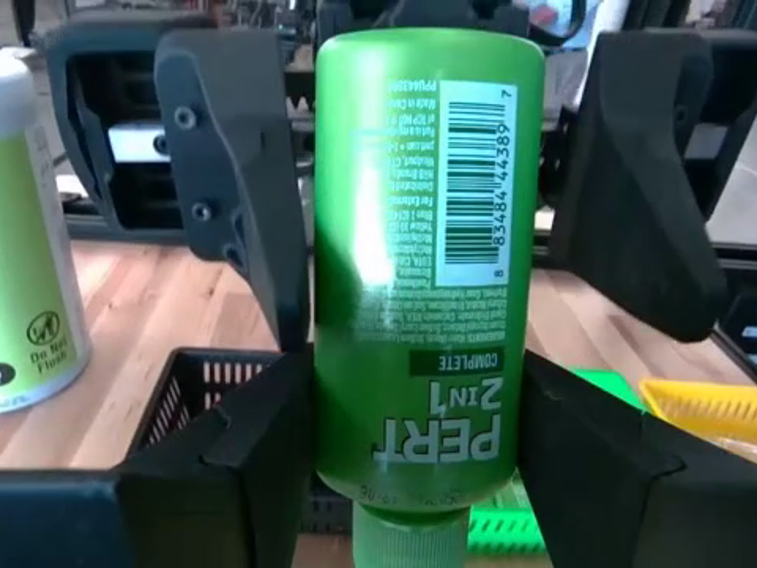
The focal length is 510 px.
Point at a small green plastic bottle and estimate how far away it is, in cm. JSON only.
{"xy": [423, 251], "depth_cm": 7.8}
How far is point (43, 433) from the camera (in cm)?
33.4
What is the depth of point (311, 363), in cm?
9.5
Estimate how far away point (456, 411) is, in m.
0.083
